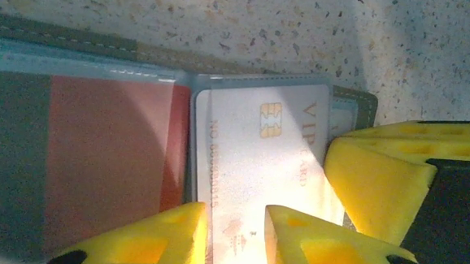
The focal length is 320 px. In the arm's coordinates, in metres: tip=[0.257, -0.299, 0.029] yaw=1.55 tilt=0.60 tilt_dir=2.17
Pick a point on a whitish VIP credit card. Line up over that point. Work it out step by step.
Whitish VIP credit card: at (260, 137)
Spot straight below the gripper: (224, 211)
Gap right in the image: about 0.014 m
Gap up in the image: about 0.022 m
Image right, in the arm's axes = (cos(yaw), sin(yaw)) = (cos(1.55), sin(1.55)) = (0.021, 1.000)
Image up, in the arm's axes = (-sin(yaw), cos(yaw)) = (-1.000, 0.021)
Move = gap right * image right + gap up * image up = 0.014 * (0.021, 1.000) + 0.022 * (-1.000, 0.021) = (-0.022, 0.014) m
Goal = tip + move = (0.257, -0.299) + (-0.022, 0.014) = (0.235, -0.285) m
Distance to move = sqrt((-0.022)^2 + 0.014^2) = 0.026 m
Lined up to begin with (within 0.02 m)? 0.026 >= 0.02, so no
